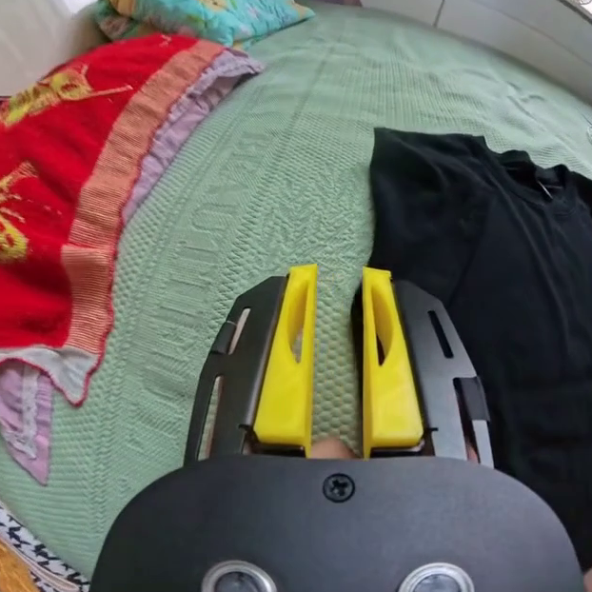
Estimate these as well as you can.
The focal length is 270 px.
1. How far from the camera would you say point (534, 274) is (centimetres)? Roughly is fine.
21 cm, roughly.
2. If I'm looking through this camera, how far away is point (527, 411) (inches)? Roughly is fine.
Estimated at 6 in.
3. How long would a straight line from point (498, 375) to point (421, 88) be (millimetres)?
I get 521 mm.
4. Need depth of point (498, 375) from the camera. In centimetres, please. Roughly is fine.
18 cm.
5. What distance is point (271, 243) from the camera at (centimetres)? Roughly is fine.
Looks like 25 cm.
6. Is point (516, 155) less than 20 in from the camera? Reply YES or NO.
YES
